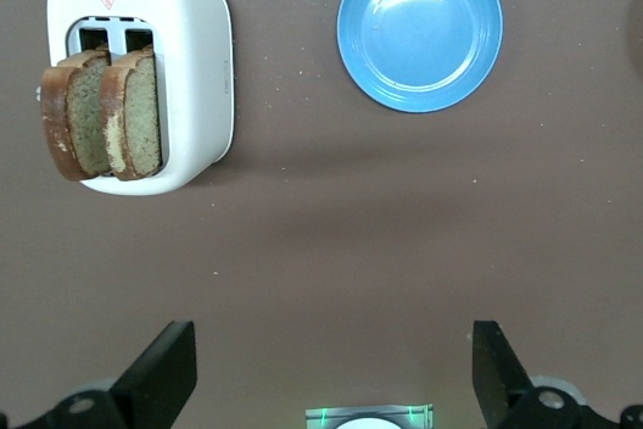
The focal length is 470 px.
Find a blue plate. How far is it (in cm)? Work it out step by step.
Pixel: (419, 18)
Edge pixels: (337, 27), (502, 27)
Size in pixels = 502 − 337 = 165 px
Real size ≈ 19.7 cm
Distance from the camera = focal length × real size ÷ size in pixels = 470 × 19.7 ÷ 165 = 56.1 cm
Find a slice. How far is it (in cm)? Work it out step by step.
Pixel: (130, 105)
Edge pixels: (126, 55), (134, 178)
Size in pixels = √((134 − 126)² + (178 − 55)²) = 123 px
Real size ≈ 10.4 cm
Distance from the camera = focal length × real size ÷ size in pixels = 470 × 10.4 ÷ 123 = 39.7 cm
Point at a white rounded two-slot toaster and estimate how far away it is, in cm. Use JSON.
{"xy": [122, 4], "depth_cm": 42.0}
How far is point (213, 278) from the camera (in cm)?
66.2
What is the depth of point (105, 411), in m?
0.10
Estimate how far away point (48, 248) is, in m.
0.65
